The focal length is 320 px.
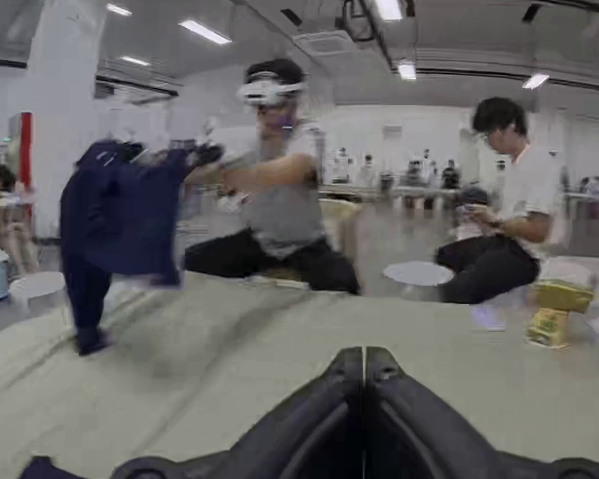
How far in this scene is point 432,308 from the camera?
92.6 centimetres

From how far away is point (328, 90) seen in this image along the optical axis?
8.689 metres

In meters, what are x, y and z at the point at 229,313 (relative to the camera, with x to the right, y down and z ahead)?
(-0.216, 0.222, 0.935)

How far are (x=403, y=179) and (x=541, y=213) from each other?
7.950 m

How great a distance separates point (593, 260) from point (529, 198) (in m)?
2.967

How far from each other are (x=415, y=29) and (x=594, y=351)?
9.217 meters

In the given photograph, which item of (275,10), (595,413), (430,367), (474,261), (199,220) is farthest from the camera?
(275,10)

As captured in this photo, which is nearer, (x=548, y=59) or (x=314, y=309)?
(x=314, y=309)

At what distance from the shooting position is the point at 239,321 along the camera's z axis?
2.910ft

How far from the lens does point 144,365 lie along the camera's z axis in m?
0.651

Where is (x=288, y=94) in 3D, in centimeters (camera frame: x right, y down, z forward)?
(-5.8, -53.4, 109.5)

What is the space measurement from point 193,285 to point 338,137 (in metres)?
8.506

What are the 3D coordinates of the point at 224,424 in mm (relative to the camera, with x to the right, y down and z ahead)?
(-144, 323, 492)

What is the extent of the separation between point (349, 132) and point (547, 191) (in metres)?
8.374

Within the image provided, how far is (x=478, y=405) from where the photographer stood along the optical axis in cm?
48.1

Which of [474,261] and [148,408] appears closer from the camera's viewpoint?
[148,408]

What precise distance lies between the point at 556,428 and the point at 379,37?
263.45 inches

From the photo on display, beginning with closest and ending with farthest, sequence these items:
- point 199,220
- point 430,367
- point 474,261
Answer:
point 430,367, point 474,261, point 199,220

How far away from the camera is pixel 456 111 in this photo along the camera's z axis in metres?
7.491

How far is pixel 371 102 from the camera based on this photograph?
27.384 feet

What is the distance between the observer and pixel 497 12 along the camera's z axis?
17.533 ft

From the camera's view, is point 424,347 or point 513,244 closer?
point 424,347

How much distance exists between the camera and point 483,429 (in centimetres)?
41.8
